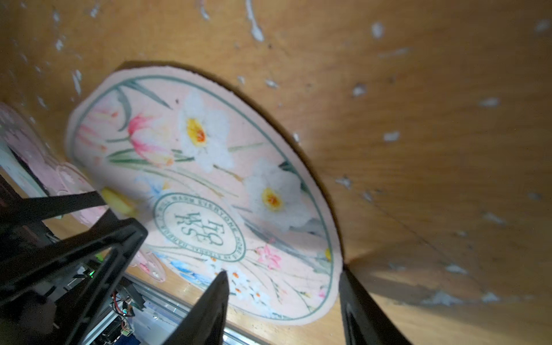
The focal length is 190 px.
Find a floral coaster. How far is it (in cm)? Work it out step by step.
Location: (209, 178)
Opposite edges: (107, 77), (329, 309)
Span in pixels = sqrt((329 - 107)**2 + (309 - 77)**2) = 321 px
Physical span ~ 16.9 cm
Distance = focal length * physical span / span in pixels = 190 * 16.9 / 321 = 10.0 cm
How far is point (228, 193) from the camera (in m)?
0.101
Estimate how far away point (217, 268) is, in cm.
15.0
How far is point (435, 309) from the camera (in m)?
0.078
